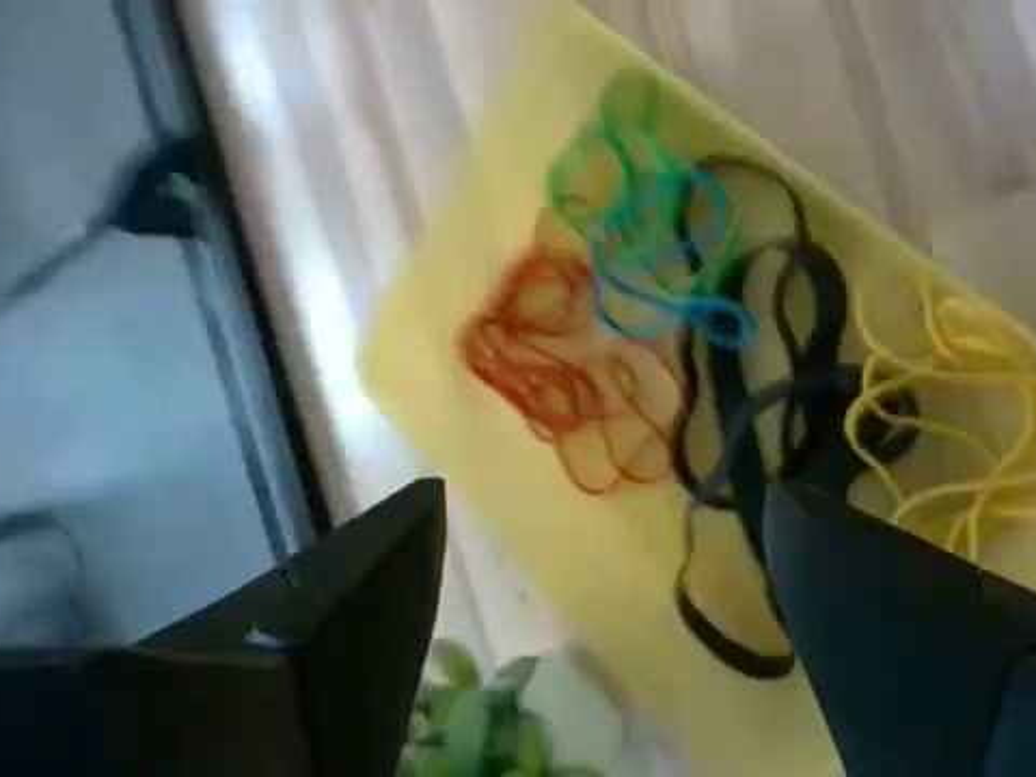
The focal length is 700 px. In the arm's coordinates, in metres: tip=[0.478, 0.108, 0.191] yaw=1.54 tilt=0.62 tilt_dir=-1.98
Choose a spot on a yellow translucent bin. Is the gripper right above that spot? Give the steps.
Yellow translucent bin: at (592, 547)
Where the gripper would land: (854, 394)
Error right in the picture ≈ -0.121 m
Error up in the picture ≈ -0.087 m
Picture right, in the arm's axes = (cos(yaw), sin(yaw)) = (cos(1.54), sin(1.54)) = (0.031, 1.000)
Picture up, in the arm's axes = (-sin(yaw), cos(yaw)) = (-1.000, 0.031)
Move = error right * picture right + error up * picture up = -0.121 * (0.031, 1.000) + (-0.087) * (-1.000, 0.031) = (0.083, -0.124) m
New position = tip + move = (0.478, 0.108) + (0.083, -0.124) = (0.561, -0.016) m
Length of the move = sqrt(0.083^2 + (-0.124)^2) = 0.149 m
Lined up (within 0.02 m)? 0.149 >= 0.02, so no
